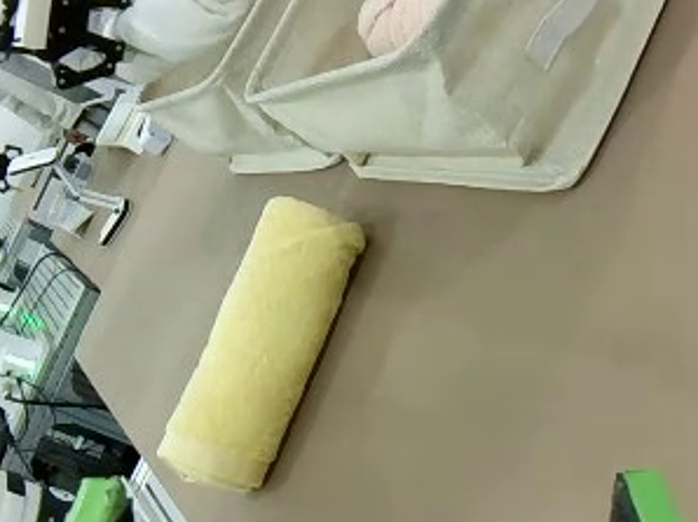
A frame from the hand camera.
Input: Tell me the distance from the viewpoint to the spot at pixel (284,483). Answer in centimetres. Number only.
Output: 57.0
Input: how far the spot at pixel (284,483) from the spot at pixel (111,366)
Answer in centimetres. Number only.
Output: 50.4
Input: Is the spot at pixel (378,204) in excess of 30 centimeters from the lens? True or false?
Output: True
